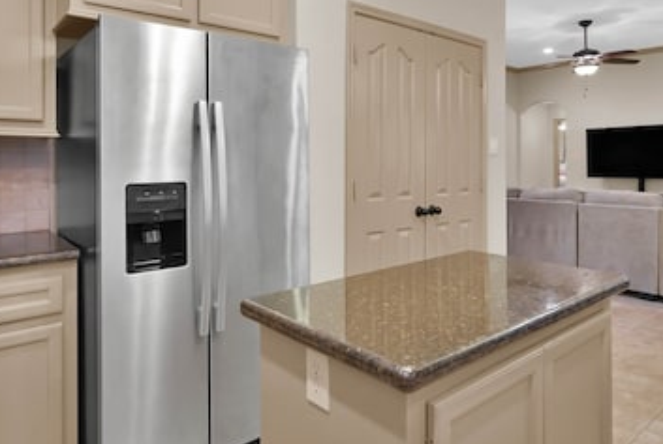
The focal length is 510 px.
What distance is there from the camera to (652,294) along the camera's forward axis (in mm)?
4520

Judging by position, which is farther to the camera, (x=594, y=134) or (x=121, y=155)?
(x=594, y=134)

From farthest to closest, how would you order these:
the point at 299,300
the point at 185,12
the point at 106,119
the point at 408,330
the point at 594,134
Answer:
1. the point at 594,134
2. the point at 185,12
3. the point at 106,119
4. the point at 299,300
5. the point at 408,330

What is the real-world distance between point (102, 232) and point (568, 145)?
8.15m

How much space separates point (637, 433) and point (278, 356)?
83.0 inches

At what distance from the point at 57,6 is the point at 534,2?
4.58 metres

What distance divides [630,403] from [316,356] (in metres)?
2.36

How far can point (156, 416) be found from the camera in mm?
1980

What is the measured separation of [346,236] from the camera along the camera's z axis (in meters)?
2.67

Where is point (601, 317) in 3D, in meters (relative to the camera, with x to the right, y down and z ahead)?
(0.76, 0.26, 1.50)

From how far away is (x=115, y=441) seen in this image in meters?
1.90

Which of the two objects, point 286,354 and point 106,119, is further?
point 106,119

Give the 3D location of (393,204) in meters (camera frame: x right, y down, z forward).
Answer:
(0.34, -0.11, 2.87)

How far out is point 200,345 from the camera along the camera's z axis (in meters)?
2.05

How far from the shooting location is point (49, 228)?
2.40 meters

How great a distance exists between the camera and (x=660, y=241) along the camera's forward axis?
14.3 ft

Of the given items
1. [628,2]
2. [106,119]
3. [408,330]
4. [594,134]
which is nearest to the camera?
[408,330]

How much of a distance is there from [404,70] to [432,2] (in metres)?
0.53

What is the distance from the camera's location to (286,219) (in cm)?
224

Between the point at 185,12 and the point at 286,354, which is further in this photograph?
the point at 185,12

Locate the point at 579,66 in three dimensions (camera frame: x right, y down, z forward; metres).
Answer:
(2.98, -1.89, 6.06)

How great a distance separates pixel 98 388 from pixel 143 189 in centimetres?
71

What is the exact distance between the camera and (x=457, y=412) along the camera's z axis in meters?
1.03
